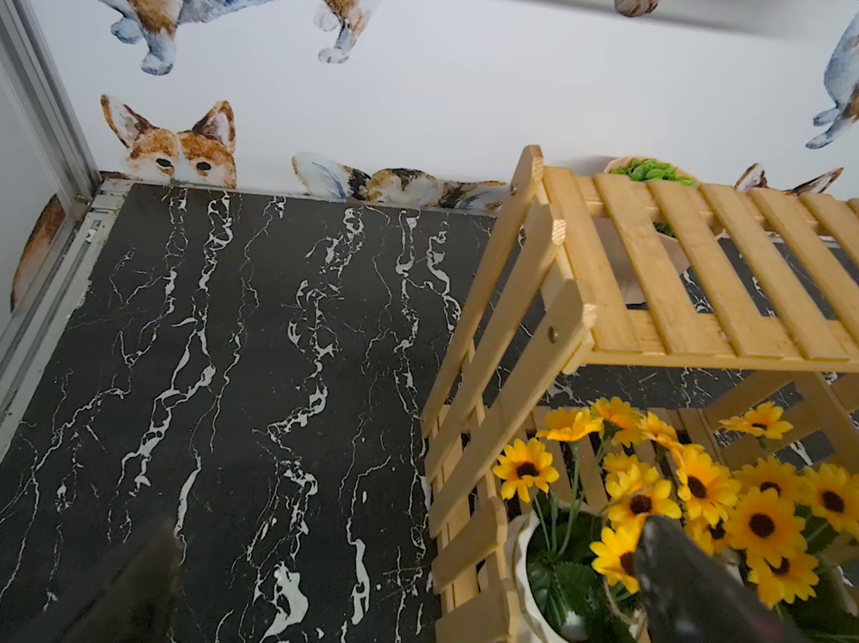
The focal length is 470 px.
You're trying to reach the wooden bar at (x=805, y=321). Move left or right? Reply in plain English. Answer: Horizontally, the wooden bar at (x=805, y=321) is offset from the gripper to the right.
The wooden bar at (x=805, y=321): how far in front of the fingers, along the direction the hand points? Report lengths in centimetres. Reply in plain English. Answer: Counting only the direction the gripper points, the wooden bar at (x=805, y=321) is ahead of the jaw tips by 10.2 cm.
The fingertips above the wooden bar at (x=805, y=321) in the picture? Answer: No.
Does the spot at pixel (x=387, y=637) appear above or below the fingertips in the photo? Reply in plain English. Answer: In the photo, the spot at pixel (x=387, y=637) is below the fingertips.
